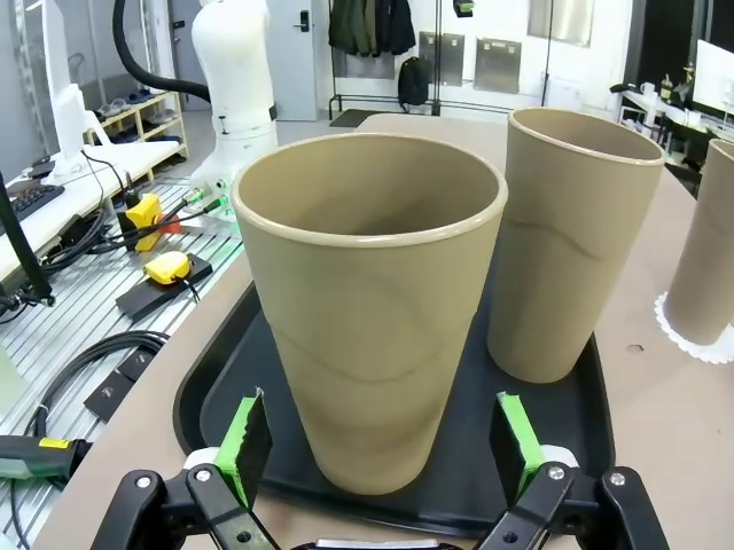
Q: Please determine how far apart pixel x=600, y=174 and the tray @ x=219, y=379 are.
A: 249 mm
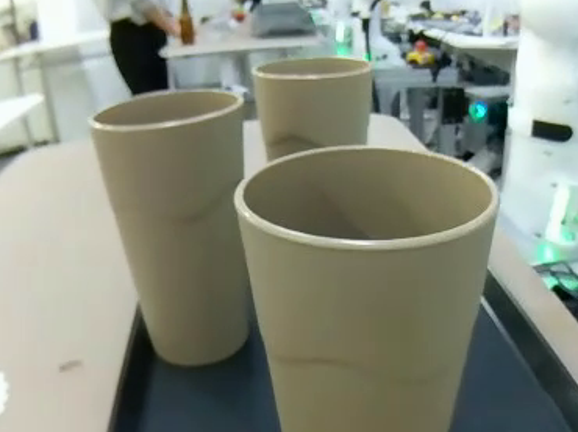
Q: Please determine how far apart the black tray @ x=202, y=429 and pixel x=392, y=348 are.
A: 177 mm
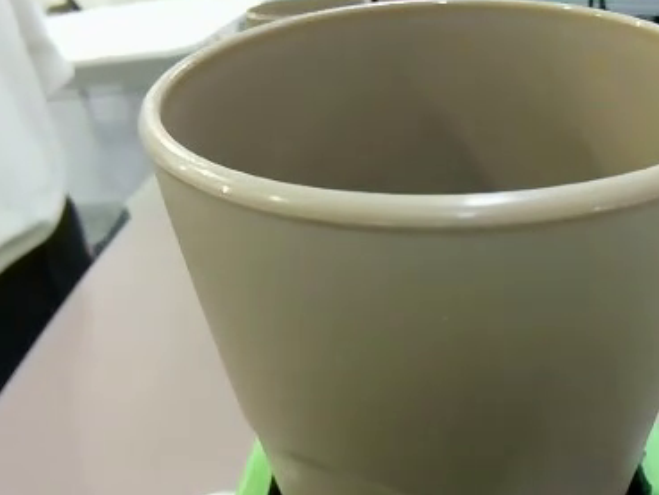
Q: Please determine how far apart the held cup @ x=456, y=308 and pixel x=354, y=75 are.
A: 65 mm
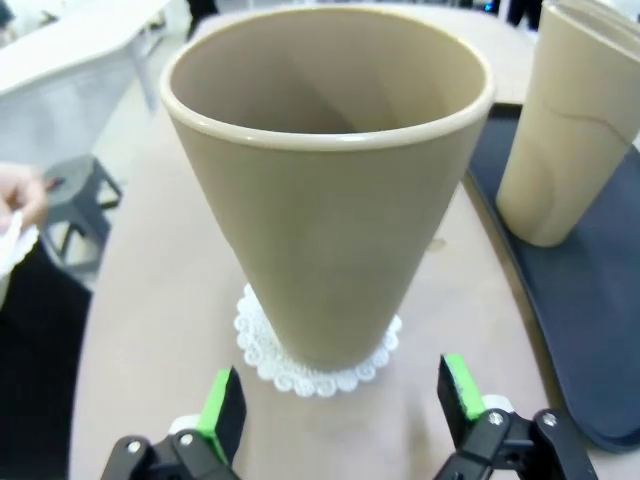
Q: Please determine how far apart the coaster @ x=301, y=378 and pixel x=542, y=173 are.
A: 187 mm
